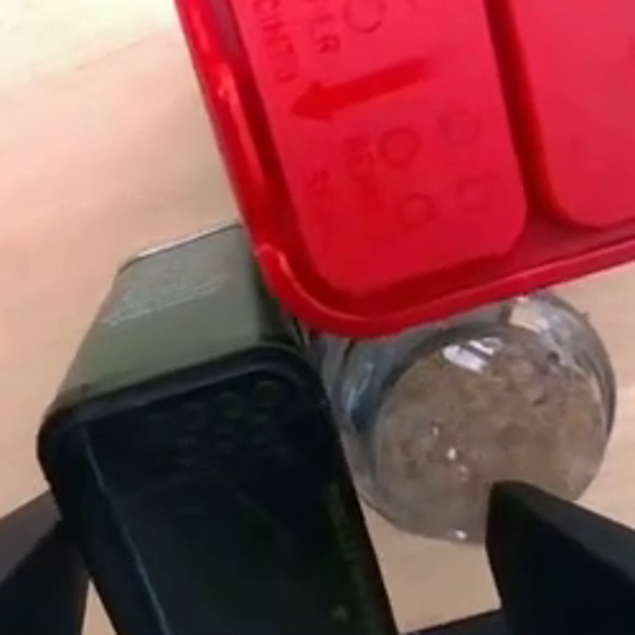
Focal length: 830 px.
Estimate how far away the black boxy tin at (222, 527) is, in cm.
9.4
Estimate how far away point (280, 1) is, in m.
0.073
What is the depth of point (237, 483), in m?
0.091
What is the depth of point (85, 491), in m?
0.091
